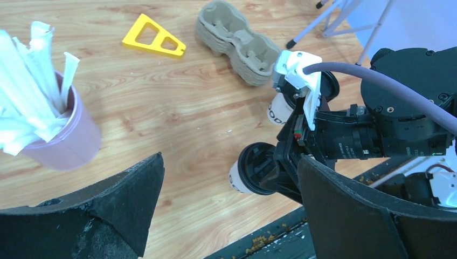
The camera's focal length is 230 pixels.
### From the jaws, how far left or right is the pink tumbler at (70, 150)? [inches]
Probably 9.1in to the left.

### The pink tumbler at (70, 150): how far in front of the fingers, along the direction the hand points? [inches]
4.1in along the approach axis.

